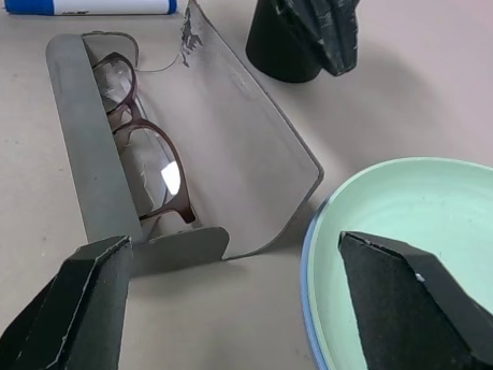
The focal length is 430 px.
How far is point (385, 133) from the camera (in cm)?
27.8
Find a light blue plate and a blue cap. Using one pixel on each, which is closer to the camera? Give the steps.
Light blue plate: pixel (467, 213), depth ≈ 22.5 cm
Blue cap: pixel (18, 5), depth ≈ 28.8 cm
Comparison: 22.5 < 28.8
Answer: light blue plate
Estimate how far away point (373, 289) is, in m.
0.089
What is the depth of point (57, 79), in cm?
20.9
